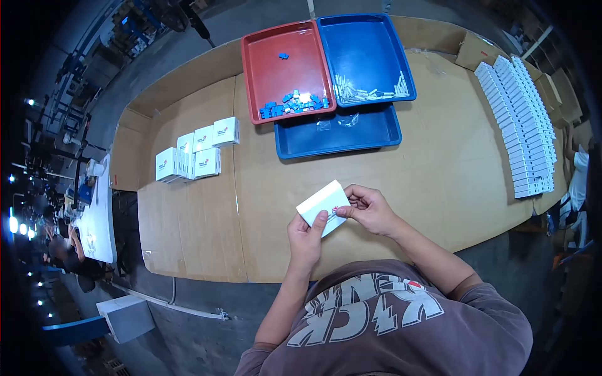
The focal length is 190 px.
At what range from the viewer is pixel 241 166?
1.913 feet

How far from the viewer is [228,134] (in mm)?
553

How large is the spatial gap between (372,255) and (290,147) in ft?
1.267

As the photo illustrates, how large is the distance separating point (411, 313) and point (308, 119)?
545 mm

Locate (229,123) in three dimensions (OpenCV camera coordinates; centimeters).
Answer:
(-24.5, -22.2, 55.7)

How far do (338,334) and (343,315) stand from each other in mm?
41

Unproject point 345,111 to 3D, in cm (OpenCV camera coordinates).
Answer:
(12.0, -25.1, 55.0)

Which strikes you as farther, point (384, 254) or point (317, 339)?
point (384, 254)

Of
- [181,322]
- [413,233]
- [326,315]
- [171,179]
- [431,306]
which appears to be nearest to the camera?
[431,306]

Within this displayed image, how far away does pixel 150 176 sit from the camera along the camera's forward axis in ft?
2.119

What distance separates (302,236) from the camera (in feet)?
1.158

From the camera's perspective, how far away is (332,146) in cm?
52.0

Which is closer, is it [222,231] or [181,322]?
[222,231]

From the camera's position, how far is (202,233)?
0.585 meters

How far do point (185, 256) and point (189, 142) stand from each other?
414 millimetres

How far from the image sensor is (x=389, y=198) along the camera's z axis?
0.500 meters

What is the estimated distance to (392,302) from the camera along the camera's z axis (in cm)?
24.8

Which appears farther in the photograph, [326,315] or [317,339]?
[326,315]

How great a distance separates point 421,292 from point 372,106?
1.679 feet

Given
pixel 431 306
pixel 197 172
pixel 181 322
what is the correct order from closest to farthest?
pixel 431 306 < pixel 197 172 < pixel 181 322

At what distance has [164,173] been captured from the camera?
46.4 centimetres

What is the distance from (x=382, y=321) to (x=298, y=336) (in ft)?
0.426

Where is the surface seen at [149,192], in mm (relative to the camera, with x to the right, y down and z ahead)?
(-681, -5, 637)
